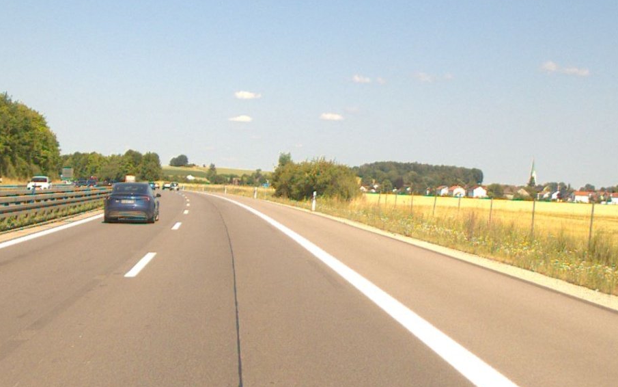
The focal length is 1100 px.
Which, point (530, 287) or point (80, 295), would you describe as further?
point (530, 287)

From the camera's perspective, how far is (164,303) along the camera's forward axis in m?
13.8

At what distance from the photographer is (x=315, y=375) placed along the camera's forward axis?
349 inches

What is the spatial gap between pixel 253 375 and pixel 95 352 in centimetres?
187

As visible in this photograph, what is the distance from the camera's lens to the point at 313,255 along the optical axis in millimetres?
23059

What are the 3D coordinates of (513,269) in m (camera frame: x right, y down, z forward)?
(3.67, 1.31, 20.09)

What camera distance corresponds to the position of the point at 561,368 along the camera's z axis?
935 cm

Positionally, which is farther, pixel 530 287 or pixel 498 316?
pixel 530 287

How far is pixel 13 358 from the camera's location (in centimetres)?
947

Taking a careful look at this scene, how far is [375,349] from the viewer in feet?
33.6

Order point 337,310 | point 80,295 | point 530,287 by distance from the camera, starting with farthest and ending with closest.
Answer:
1. point 530,287
2. point 80,295
3. point 337,310

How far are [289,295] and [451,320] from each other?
3039mm

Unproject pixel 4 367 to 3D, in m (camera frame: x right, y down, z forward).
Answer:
(-2.48, 1.35, 8.91)

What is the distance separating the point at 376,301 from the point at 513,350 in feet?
13.0

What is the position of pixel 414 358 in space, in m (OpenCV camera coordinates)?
(0.91, 1.37, 9.70)

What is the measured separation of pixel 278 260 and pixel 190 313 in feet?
28.6

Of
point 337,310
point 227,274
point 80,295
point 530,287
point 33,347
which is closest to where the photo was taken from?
point 33,347

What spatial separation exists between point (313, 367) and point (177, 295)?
5.97 meters

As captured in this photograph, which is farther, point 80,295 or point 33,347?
point 80,295

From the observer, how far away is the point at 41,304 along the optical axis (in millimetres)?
13569

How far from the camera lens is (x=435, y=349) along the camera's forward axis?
10.2 metres

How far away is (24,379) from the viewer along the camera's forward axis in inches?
333

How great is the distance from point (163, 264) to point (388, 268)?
13.3 ft
